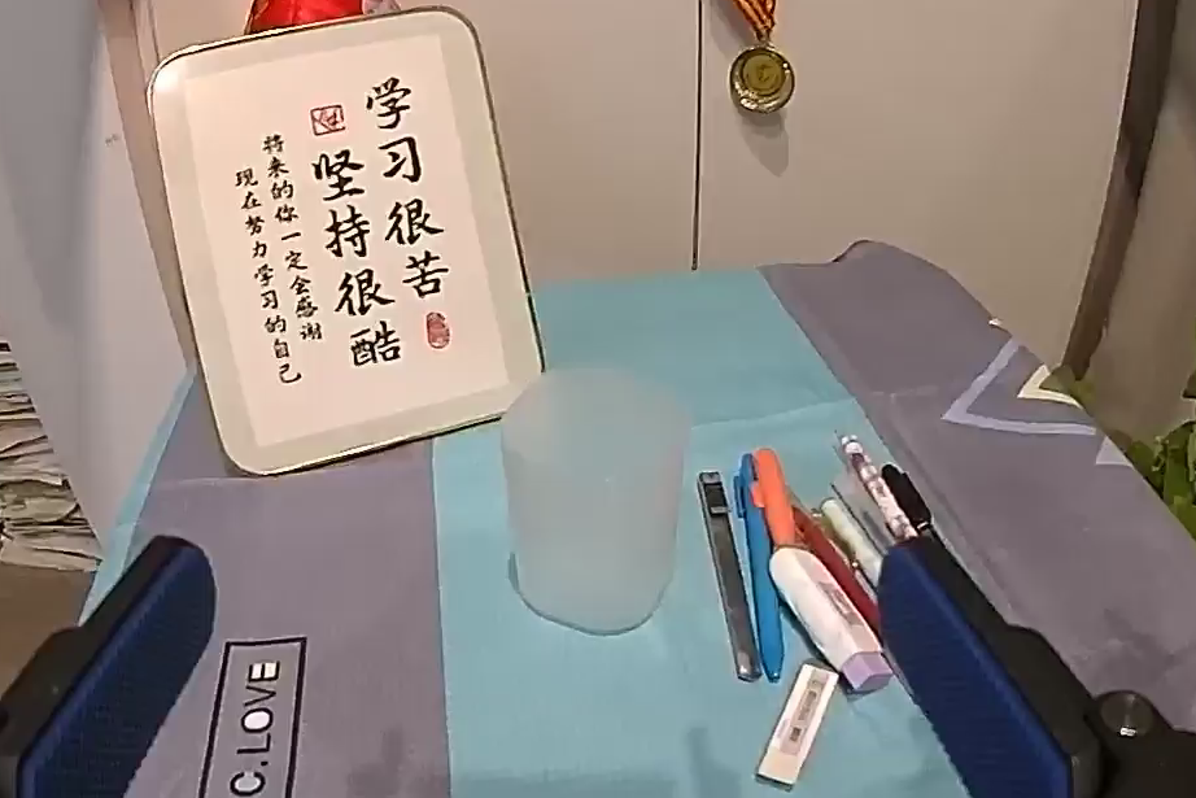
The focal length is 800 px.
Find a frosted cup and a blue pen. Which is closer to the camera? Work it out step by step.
Frosted cup: pixel (590, 444), depth ≈ 33.1 cm
Blue pen: pixel (742, 485), depth ≈ 39.5 cm
Comparison: 33.1 < 39.5
Closer to the camera: frosted cup
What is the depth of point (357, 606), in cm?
34.3
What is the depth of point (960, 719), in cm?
7.6
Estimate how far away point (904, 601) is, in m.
0.095
